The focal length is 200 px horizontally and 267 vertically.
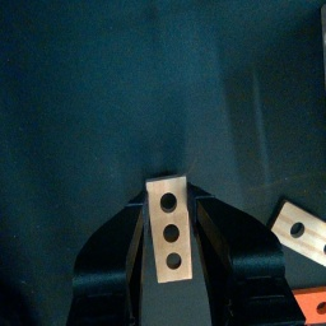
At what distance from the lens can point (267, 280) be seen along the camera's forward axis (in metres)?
0.072

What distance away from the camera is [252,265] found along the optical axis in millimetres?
72

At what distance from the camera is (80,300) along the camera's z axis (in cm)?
6.8

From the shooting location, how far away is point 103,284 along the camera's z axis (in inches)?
2.71

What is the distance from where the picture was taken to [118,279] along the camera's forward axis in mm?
69

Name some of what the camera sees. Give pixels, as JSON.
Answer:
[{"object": "three-holed block", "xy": [169, 227]}]

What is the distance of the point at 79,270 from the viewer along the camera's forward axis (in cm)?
6.9

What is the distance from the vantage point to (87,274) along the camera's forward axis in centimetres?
6.9

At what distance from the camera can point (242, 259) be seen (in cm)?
7.2
